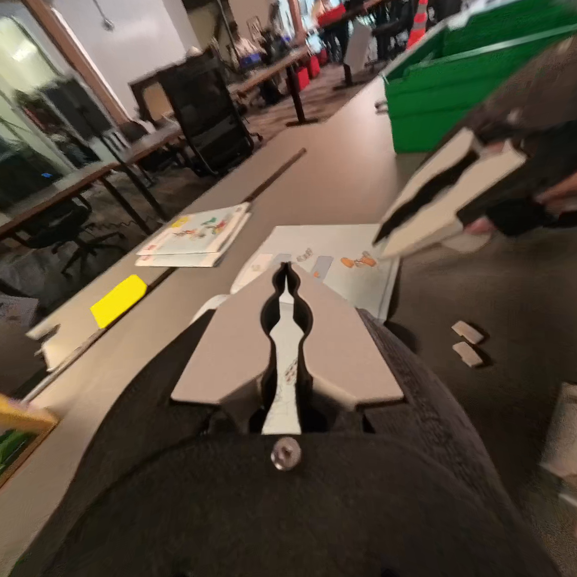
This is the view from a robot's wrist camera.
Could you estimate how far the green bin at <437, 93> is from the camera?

Roughly 28.6 centimeters.

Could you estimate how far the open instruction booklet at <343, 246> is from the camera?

Roughly 27.2 centimeters.

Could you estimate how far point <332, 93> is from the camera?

Roughly 376.1 centimeters.

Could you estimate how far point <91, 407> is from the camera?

Roughly 24.6 centimeters.

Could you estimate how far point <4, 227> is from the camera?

Roughly 144.3 centimeters.

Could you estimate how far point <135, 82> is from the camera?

Roughly 181.9 centimeters.

